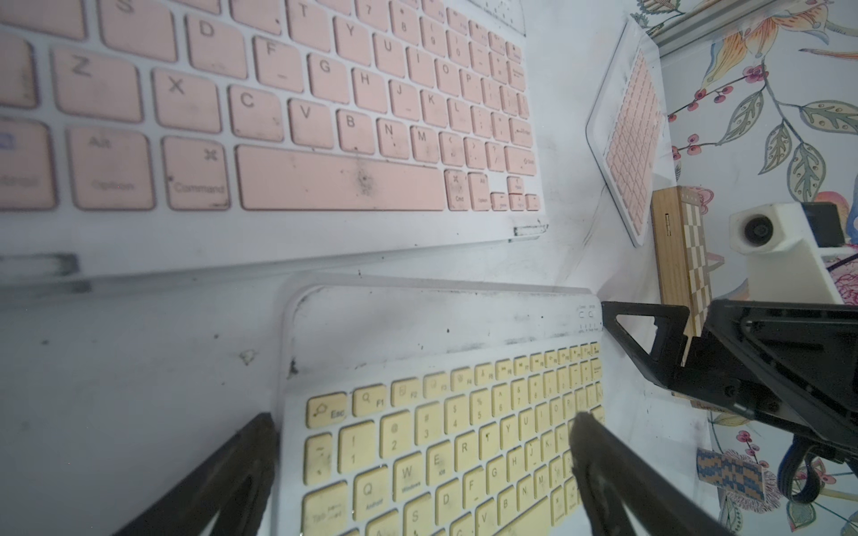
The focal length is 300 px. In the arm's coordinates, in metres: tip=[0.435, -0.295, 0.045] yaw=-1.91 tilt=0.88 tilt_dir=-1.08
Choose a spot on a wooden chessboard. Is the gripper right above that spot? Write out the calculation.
Wooden chessboard: at (677, 222)
Going straight down, the gripper lands at: (383, 410)
Offset right in the picture ≈ 0.391 m
Offset up in the picture ≈ 0.130 m
Picture right, in the arm's axes = (cos(yaw), sin(yaw)) = (cos(-1.91), sin(-1.91)) = (-0.333, -0.943)
Picture up, in the arm's axes = (-sin(yaw), cos(yaw)) = (0.943, -0.333)
Move = offset right × picture right + offset up × picture up = 0.391 × (-0.333, -0.943) + 0.130 × (0.943, -0.333) = (-0.008, -0.412) m
New position = tip + move = (0.435, -0.295) + (-0.008, -0.412) = (0.427, -0.707) m
Length of the move = √((-0.008)² + (-0.412)²) = 0.412 m
Lined up (within 0.02 m)? 0.412 ≥ 0.02, so no
